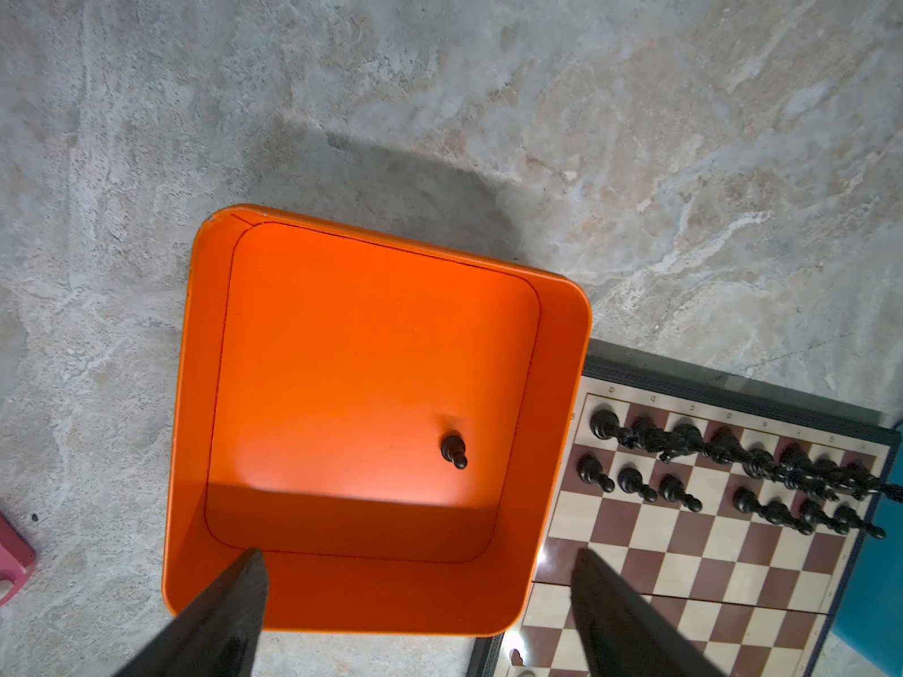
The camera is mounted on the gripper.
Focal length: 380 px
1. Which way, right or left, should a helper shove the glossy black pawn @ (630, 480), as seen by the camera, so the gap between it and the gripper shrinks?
left
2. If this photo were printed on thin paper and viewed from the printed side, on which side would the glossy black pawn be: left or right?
right
